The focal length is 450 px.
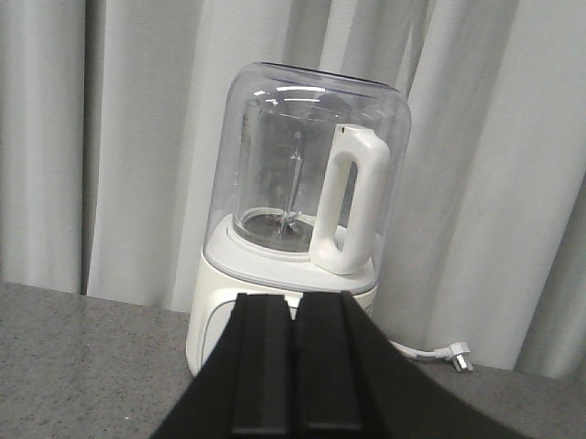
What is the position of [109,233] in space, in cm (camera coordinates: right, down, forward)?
(-25.0, 3.9, 62.9)

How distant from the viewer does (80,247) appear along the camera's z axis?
65.0 cm

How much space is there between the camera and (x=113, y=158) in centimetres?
59.5

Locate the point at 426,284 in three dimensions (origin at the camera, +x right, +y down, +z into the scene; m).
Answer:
(0.193, 0.114, 0.649)

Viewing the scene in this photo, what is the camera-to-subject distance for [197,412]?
71 mm

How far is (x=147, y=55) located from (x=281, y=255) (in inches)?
11.98

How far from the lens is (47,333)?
1.896 ft

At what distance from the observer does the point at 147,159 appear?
60.6cm

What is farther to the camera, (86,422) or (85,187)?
(85,187)

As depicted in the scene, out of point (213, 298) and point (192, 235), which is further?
point (192, 235)

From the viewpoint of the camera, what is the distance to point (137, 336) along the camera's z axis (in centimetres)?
60.1

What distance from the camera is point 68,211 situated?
2.065 feet

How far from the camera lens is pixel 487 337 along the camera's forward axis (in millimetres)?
660

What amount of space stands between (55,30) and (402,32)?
0.427 metres

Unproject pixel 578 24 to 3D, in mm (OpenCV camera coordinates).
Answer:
(343, -217, 545)

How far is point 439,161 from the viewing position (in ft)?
1.963

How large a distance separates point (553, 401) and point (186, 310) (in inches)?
20.50

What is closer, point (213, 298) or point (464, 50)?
point (213, 298)

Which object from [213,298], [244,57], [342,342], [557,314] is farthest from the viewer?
[557,314]

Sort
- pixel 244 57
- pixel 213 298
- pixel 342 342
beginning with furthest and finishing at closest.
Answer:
pixel 244 57 → pixel 213 298 → pixel 342 342

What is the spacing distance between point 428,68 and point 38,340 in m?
0.586

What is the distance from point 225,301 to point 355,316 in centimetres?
36.3

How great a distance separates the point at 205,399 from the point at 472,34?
58.1 centimetres
